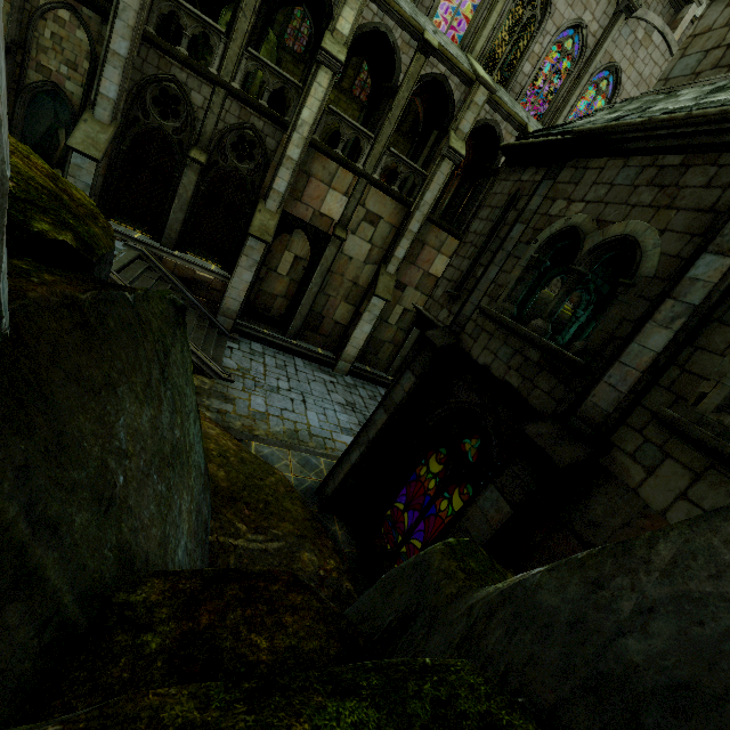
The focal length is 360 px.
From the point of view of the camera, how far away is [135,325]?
115 inches

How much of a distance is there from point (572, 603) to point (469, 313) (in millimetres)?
6819

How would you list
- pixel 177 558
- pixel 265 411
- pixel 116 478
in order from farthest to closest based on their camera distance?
1. pixel 265 411
2. pixel 177 558
3. pixel 116 478

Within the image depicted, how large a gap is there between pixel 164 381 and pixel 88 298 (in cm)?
131

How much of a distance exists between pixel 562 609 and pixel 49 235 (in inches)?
145

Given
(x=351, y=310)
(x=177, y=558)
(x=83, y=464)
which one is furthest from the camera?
(x=351, y=310)

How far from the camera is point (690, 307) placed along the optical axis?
13.7 ft

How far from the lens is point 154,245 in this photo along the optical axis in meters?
14.2

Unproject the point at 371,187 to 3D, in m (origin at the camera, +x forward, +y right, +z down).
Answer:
(16.08, 0.28, -7.81)

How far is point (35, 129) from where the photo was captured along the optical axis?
2697 cm

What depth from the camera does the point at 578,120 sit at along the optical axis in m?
7.80

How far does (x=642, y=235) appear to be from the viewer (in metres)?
5.07

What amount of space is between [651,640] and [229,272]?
55.2ft

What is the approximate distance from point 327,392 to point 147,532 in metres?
13.4

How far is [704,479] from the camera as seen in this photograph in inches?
146

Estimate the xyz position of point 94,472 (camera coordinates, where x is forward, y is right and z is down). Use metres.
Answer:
(2.06, -1.53, 0.61)

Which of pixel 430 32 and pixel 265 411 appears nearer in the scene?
pixel 265 411

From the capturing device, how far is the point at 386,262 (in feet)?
57.2

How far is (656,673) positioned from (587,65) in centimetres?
2631

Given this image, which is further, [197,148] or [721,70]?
[197,148]

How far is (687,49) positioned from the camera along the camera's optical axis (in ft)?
23.4

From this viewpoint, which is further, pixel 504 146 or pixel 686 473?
pixel 504 146

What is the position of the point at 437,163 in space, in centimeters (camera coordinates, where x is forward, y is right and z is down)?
(1605, 318, -885)
